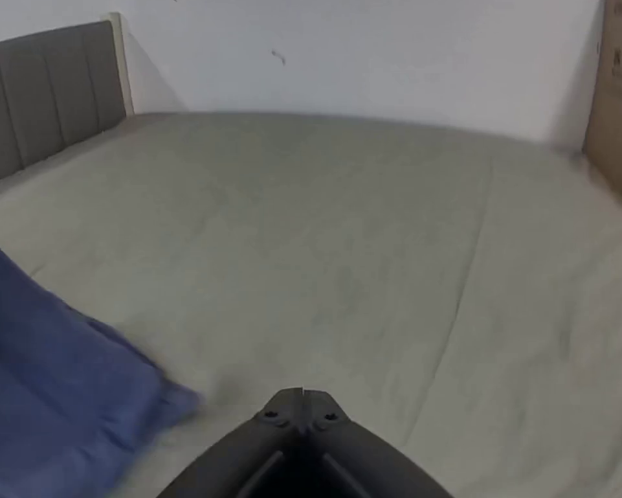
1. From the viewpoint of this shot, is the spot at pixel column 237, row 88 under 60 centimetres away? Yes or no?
No.
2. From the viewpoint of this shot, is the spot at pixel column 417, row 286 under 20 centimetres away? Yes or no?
No.
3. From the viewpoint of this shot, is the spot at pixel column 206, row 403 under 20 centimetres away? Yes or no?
No.
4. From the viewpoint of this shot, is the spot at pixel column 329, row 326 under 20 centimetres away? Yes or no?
No.
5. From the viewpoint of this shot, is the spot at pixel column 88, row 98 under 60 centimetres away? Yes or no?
No.
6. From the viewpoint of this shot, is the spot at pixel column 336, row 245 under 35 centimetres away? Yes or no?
No.
